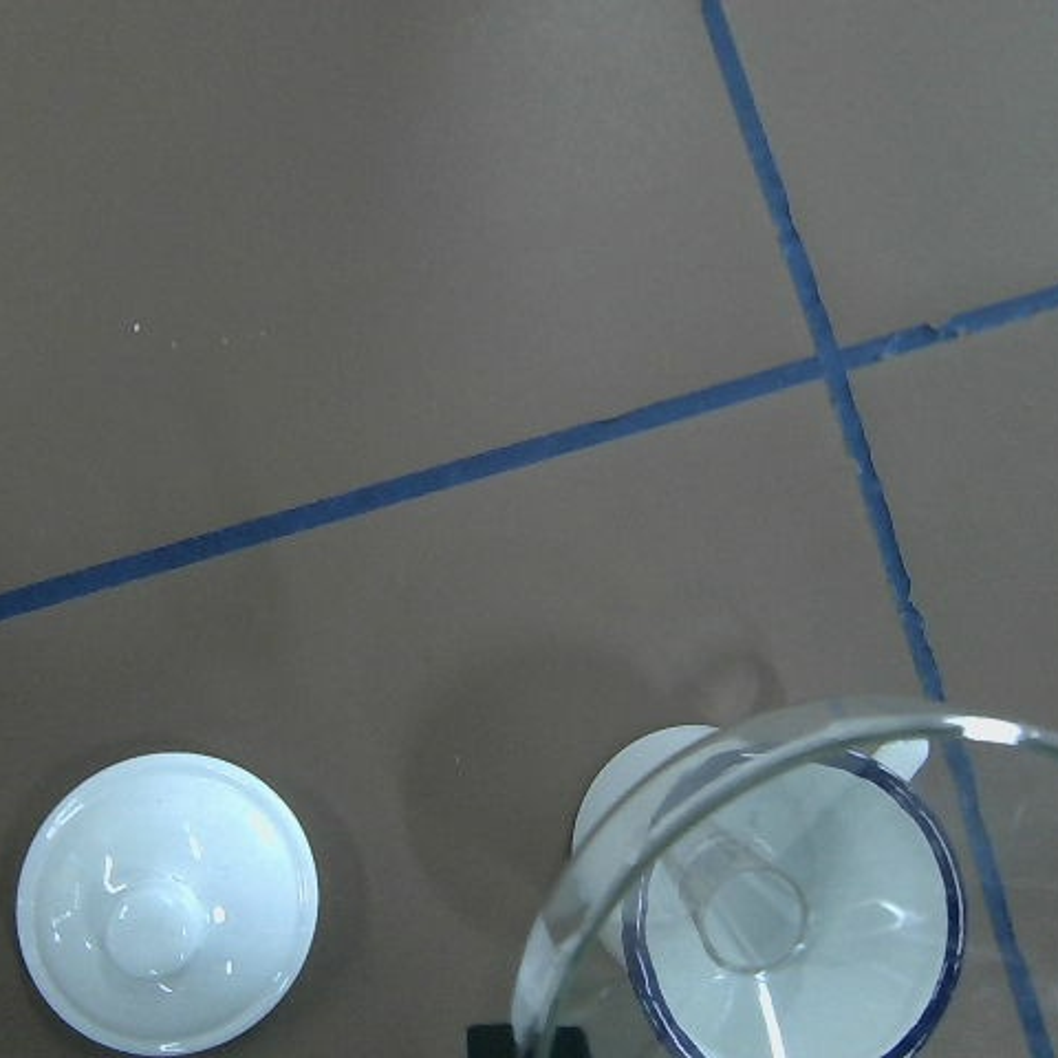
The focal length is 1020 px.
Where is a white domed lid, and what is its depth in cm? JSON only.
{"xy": [168, 882], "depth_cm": 36.7}
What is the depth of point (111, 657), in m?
0.393
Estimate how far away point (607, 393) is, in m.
0.421
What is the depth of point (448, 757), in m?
0.404
